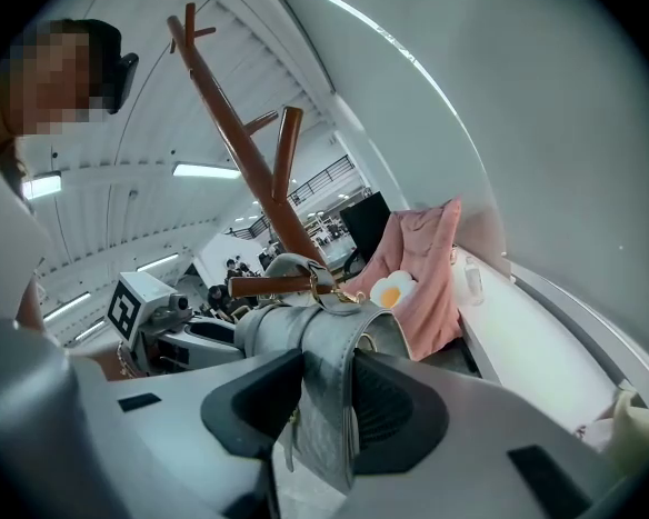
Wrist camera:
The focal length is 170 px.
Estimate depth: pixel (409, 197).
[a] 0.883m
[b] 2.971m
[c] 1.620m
c
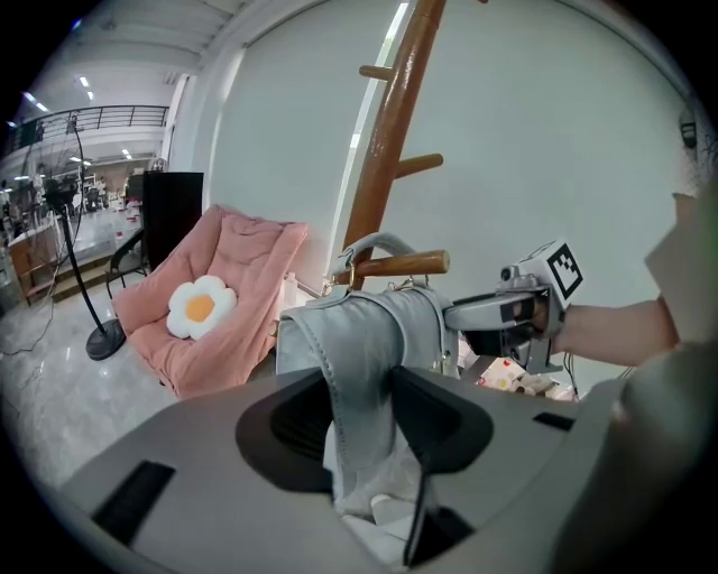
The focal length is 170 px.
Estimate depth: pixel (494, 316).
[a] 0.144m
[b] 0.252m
a
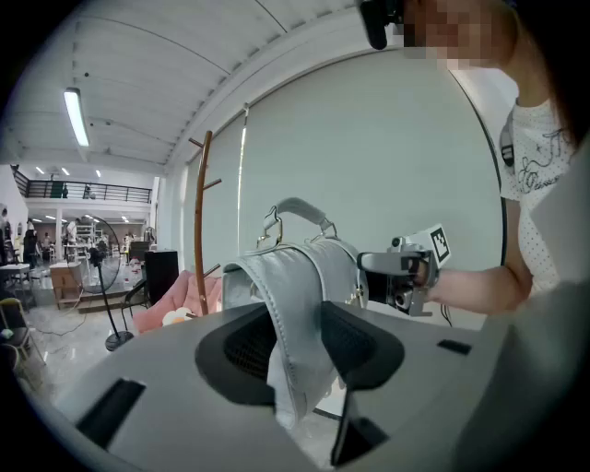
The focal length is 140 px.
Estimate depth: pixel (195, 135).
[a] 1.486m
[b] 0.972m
a
